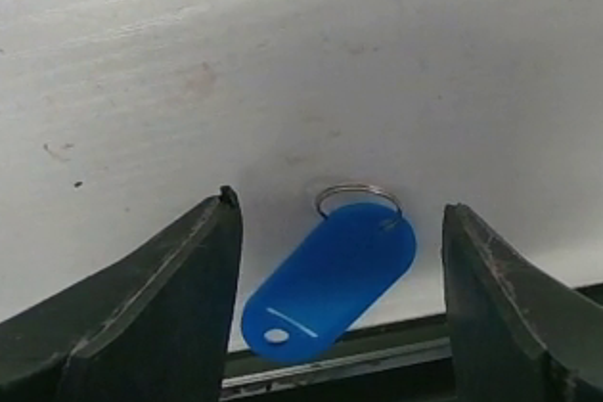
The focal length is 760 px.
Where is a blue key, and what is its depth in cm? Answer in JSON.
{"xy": [330, 278], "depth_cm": 16.7}
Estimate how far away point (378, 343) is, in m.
0.18
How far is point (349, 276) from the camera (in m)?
0.17
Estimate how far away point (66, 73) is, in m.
0.15
